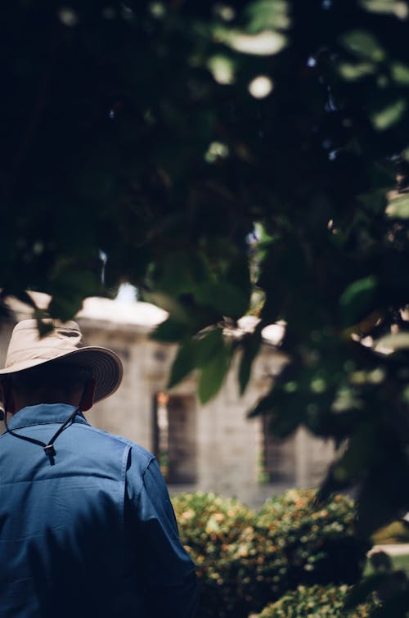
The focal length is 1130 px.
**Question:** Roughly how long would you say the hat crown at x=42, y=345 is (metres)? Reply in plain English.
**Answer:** Best guess, 0.18 m.

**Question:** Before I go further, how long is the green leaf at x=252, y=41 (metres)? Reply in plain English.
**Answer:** That's around 0.10 m.

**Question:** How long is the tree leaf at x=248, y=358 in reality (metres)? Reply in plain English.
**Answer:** Looks like 0.10 m.

